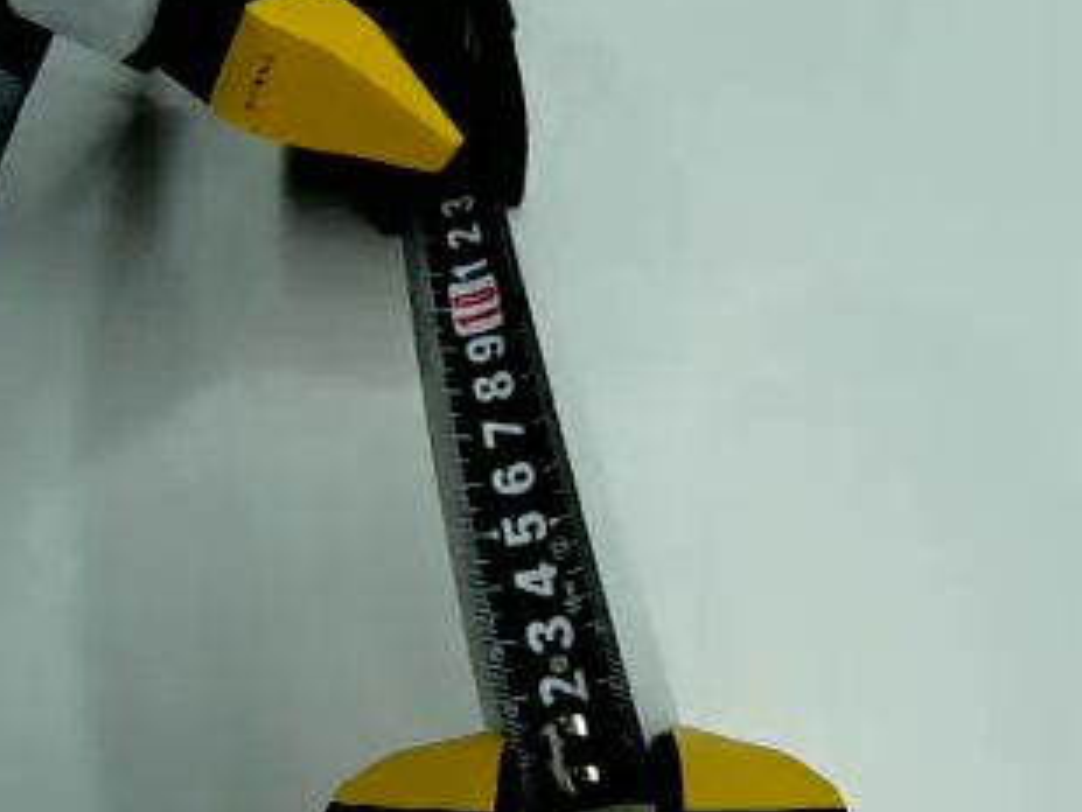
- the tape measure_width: 2.2 centimeters
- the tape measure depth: 11.4 centimeters
